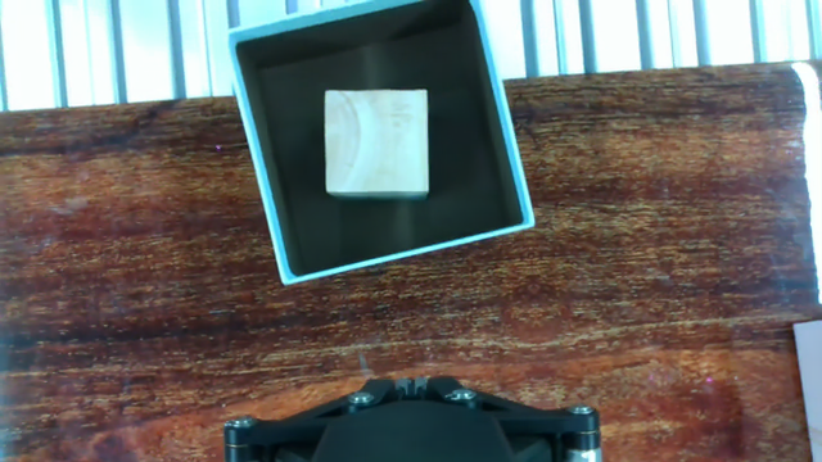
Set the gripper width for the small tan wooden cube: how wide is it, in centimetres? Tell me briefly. It measures about 6.0 centimetres.
